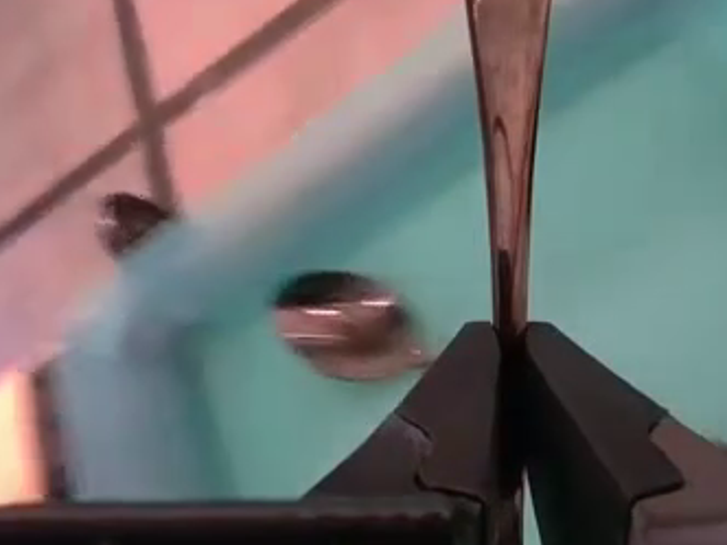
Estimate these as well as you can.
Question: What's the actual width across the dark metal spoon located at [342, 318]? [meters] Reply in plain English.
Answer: The breadth of the dark metal spoon located at [342, 318] is about 0.053 m.

